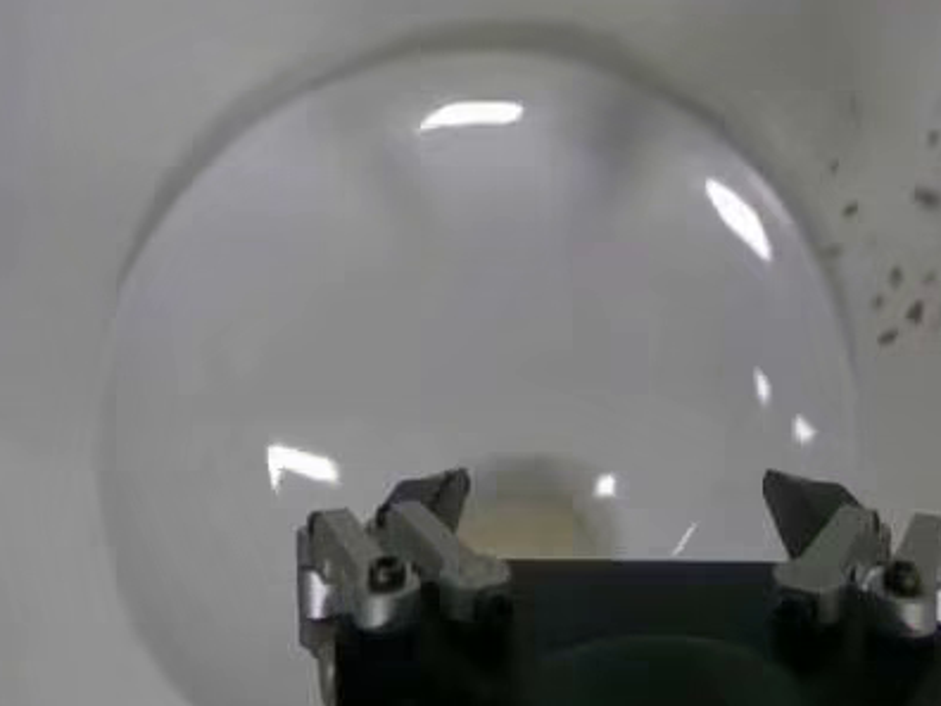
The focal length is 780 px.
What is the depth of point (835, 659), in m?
0.14
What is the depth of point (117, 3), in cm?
32.5
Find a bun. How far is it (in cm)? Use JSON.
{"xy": [526, 509], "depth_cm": 34.8}
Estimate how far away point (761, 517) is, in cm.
36.2
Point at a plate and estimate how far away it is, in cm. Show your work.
Pixel: (288, 291)
Endpoints: (109, 491), (795, 223)
Apparent size = sqrt((795 - 109)^2 + (491 - 223)^2) = 736 px
Physical size: about 30.4 cm
Distance = focal length * physical size / apparent size = 780 * 30.4 / 736 = 32.2 cm
